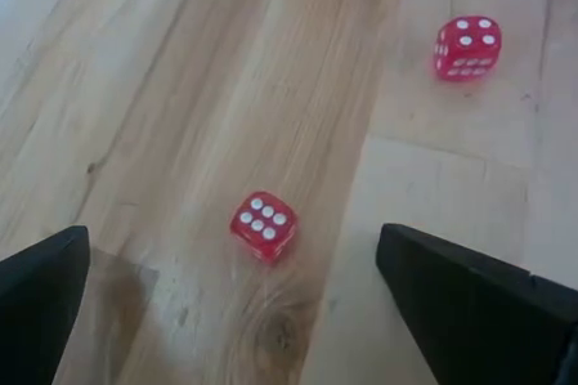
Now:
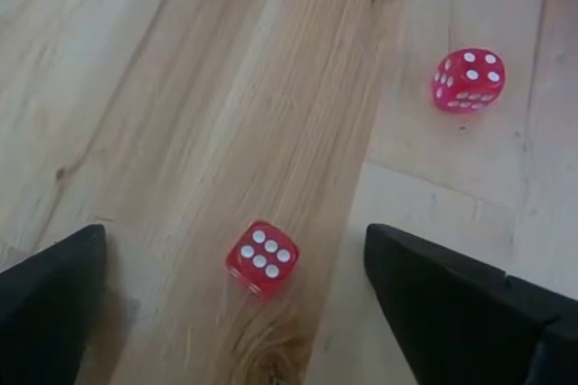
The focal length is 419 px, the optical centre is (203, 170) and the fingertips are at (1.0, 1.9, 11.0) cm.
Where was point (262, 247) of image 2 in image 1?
[259, 213]
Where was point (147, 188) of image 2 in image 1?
[164, 174]
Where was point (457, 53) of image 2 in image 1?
[451, 23]
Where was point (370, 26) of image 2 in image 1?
[369, 11]
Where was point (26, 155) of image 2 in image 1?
[63, 155]
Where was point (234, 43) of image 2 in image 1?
[241, 42]
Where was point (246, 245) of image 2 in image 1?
[245, 212]
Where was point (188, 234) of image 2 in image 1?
[202, 210]
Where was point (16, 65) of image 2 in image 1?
[54, 82]
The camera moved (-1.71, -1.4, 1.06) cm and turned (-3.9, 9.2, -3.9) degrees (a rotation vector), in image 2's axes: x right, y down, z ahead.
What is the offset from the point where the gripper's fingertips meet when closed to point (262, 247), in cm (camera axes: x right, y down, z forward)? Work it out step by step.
Match in image 1: (259, 213)
Lens distortion: small
Corrected for the turn = (259, 213) rotated by (3.9, -9.2, 3.9) degrees = (189, 185)
Disparity in x = 189 − 262 = -73 px
Pixels from centre = 189 − 203 = -14 px
Depth = (focal length × move right − pixels from centre × move ahead) / disparity = (419 × (-1.71) − (-14) × 1.06) / (-73) = (-716.49 − (-14.84)) / (-73) = -701.65 / (-73) = 9.6 cm
Right of the camera = (x − centre x) × depth / focal length = (262 − 203) × 9.6 / 419 = 1.4 cm
Down from the camera = (y − centre y) × depth / focal length = (247 − 170) × 9.6 / 419 = 1.8 cm
From the fingertips = (right, down, depth) − fingertips = (1.4, 1.8, 9.6) − (1.0, 1.9, 11.0) = (0.4, -0.1, -1.4) cm
Between the fingers? yes
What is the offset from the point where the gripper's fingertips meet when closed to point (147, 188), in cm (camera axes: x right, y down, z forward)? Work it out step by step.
Match in image 1: (164, 174)
Lens distortion: small
Corrected for the turn = (164, 174) rotated by (3.9, -9.2, 3.9) degrees = (95, 140)
Disparity in x = 95 − 147 = -52 px
Pixels from centre = 95 − 203 = -108 px
Depth = (focal length × move right − pixels from centre × move ahead) / disparity = (419 × (-1.71) − (-108) × 1.06) / (-52) = (-716.49 − (-114.48)) / (-52) = -602.01 / (-52) = 11.6 cm
Right of the camera = (x − centre x) × depth / focal length = (147 − 203) × 11.6 / 419 = -1.6 cm
Down from the camera = (y − centre y) × depth / focal length = (188 − 170) × 11.6 / 419 = 0.5 cm
From the fingertips = (right, down, depth) − fingertips = (-1.6, 0.5, 11.6) − (1.0, 1.9, 11.0) = (-2.6, -1.4, 0.6) cm
Between the fingers? maybe
